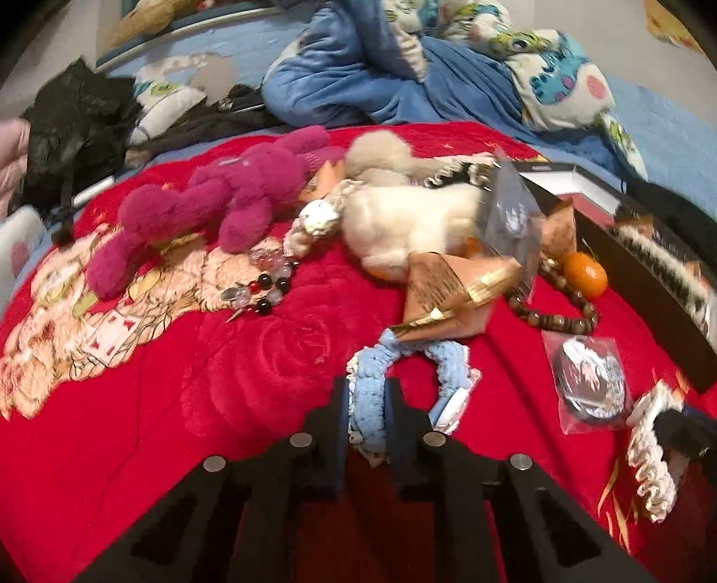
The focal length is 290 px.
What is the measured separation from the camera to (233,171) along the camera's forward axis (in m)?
0.195

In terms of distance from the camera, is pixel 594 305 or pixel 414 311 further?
pixel 594 305

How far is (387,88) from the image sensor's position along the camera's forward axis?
22.67 inches

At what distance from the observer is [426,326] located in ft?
0.381

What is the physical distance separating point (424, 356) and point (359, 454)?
0.186 ft

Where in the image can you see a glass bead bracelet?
(266, 285)

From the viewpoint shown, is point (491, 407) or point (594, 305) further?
point (594, 305)

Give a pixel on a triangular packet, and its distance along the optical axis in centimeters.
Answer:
[451, 289], 11.0 centimeters

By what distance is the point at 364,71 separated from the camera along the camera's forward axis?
0.562m

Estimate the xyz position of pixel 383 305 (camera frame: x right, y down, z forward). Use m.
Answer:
(0.014, 0.008, 0.162)

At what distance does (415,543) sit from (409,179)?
0.230 meters

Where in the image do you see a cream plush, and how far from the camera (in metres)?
(410, 224), 0.153 metres

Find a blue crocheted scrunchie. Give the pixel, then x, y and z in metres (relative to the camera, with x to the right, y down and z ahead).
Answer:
(444, 364), at (0.039, 0.033, 0.121)

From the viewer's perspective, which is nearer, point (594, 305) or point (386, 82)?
point (594, 305)

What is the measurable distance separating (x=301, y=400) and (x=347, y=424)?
0.117ft

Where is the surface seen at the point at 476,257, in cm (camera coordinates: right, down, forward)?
(6.8, -2.0, 15.2)

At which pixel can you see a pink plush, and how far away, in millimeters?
(224, 201), 195 millimeters

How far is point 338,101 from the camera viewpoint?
54.2cm

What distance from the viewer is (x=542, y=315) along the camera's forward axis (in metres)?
0.145

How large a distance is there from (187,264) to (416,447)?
0.673 ft

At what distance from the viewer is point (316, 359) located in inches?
5.33

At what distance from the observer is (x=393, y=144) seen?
0.212 meters
